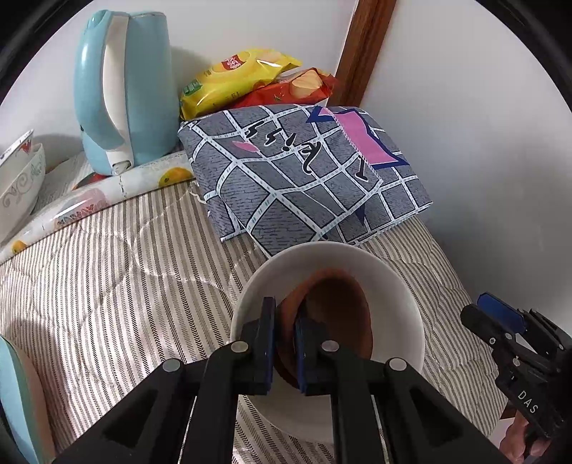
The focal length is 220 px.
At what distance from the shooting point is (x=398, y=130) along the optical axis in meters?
0.354

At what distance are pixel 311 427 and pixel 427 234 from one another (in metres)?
0.281

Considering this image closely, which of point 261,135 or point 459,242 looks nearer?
point 261,135

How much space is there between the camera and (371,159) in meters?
0.239

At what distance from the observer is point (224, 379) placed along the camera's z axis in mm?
60

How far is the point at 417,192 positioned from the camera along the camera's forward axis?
0.237 m

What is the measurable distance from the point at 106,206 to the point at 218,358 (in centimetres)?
22.3

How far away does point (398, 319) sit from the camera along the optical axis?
133mm

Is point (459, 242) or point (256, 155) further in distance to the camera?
point (459, 242)

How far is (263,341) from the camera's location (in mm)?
84

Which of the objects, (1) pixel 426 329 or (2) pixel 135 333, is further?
(1) pixel 426 329

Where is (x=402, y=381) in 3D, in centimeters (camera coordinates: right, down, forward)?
(4.1, 4.5, 5.6)

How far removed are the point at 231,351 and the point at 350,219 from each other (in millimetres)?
188

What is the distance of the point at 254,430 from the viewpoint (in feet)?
0.379

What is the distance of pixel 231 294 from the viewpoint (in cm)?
17.1

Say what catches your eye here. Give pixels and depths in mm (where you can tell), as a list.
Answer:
- brown bowl (340, 314): 140 mm
- folded grey checked cloth (304, 171): 207 mm
- striped quilt (107, 278): 151 mm
- blue kettle (122, 89)
- larger white bowl (393, 286): 138 mm

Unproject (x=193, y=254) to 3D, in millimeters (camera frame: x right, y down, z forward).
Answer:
(-78, 5, 182)

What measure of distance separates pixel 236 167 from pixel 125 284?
0.138 meters
